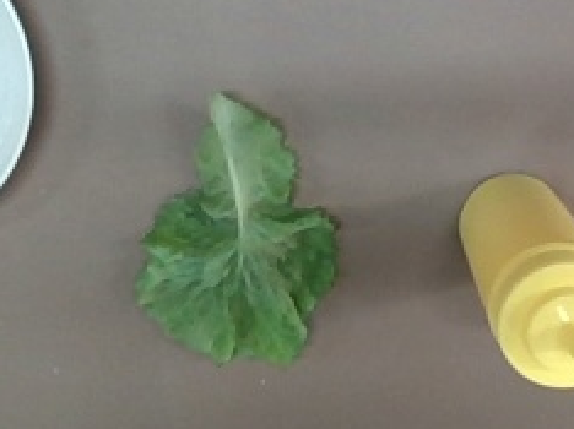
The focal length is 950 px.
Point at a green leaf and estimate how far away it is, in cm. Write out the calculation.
Position in the image: (241, 263)
Edges: (194, 350), (293, 152)
Span in pixels = √((293 - 194)² + (350 - 152)²) = 221 px
True span ≈ 13.8 cm
Depth = focal length × true span / span in pixels = 950 × 13.8 / 221 = 59.3 cm
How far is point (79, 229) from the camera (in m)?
0.585
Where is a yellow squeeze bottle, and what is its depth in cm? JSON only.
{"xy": [558, 305], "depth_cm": 41.8}
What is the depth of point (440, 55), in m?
0.564
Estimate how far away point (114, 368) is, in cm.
60.5
